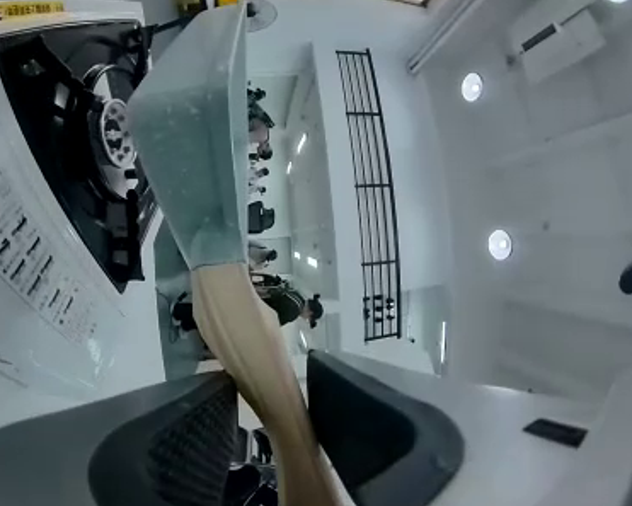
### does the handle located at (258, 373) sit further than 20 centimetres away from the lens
Nope.

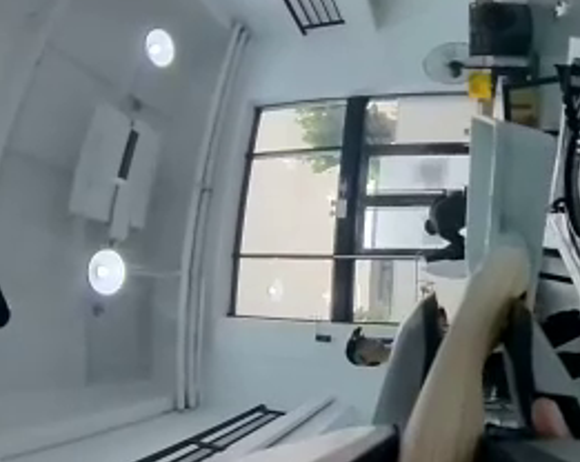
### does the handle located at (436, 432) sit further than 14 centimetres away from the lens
Nope.

